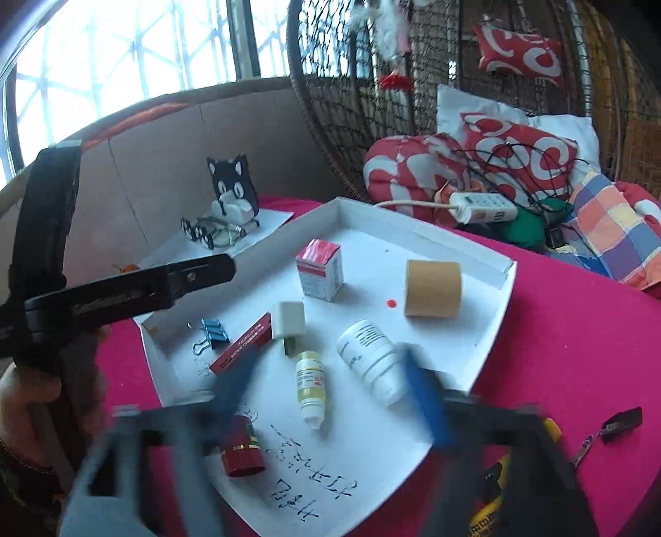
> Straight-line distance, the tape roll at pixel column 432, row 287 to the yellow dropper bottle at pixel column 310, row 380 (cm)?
About 12.0 cm.
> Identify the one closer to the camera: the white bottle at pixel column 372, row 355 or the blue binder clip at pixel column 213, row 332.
The nearer one is the white bottle.
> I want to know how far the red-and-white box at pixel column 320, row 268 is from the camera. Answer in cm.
The depth is 22.6 cm.
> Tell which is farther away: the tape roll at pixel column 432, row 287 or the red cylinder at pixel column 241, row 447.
the tape roll
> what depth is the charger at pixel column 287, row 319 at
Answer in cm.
The camera is 21.0 cm from the charger at pixel column 287, row 319.
